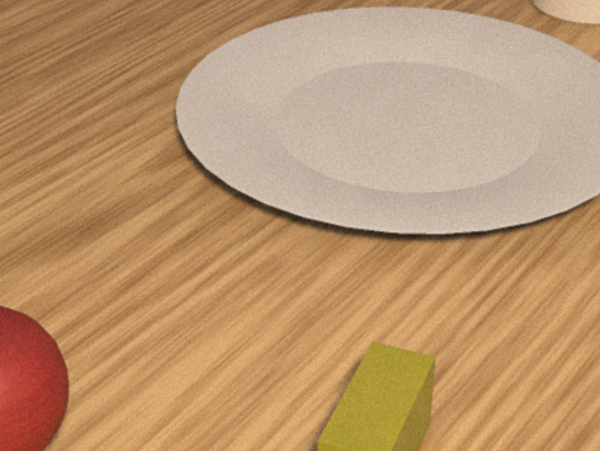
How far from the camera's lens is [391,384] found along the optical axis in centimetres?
51.3

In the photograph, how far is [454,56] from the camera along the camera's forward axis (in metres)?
0.818

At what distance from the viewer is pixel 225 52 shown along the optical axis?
80.1 cm

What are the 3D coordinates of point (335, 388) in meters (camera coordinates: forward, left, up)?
(0.566, -0.016, -0.071)

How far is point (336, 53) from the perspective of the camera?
2.684 feet

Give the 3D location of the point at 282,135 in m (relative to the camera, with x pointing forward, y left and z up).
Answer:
(0.740, 0.010, 0.052)

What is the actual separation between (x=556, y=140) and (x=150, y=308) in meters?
0.262

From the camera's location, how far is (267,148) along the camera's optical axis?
2.364ft

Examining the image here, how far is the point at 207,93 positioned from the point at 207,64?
0.034m

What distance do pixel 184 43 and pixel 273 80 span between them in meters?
0.089

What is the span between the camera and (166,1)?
90.0cm

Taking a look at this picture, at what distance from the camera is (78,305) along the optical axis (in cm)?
61.4

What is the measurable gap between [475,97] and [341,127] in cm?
9.0

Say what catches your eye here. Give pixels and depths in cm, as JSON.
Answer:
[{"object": "block", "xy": [374, 435], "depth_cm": 48.9}, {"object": "plate", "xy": [409, 120], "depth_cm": 75.5}]

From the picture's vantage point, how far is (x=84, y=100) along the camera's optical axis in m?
0.780
